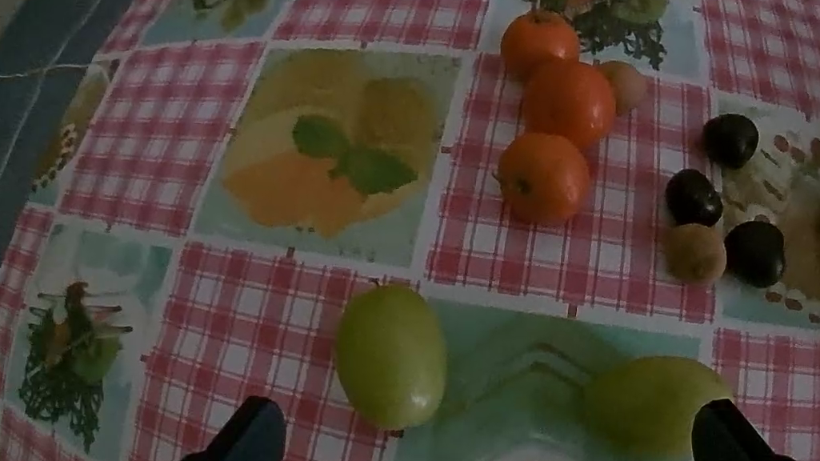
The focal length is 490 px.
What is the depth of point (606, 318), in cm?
19.4
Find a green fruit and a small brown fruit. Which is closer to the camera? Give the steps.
Green fruit: pixel (389, 347), depth ~ 15.7 cm
Small brown fruit: pixel (696, 250), depth ~ 18.1 cm
Depths: 15.7 < 18.1
Closer: green fruit
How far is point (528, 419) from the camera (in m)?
0.18
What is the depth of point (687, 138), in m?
0.22
